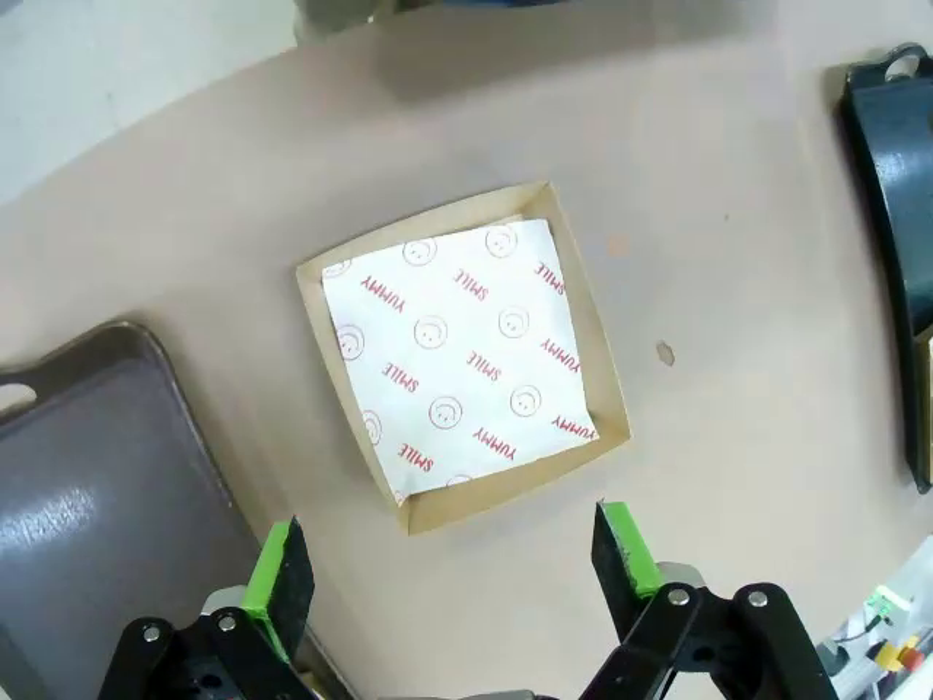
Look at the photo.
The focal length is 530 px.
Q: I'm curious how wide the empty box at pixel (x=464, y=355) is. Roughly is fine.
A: 14 centimeters.
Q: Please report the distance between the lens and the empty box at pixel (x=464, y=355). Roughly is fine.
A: 28 centimeters.
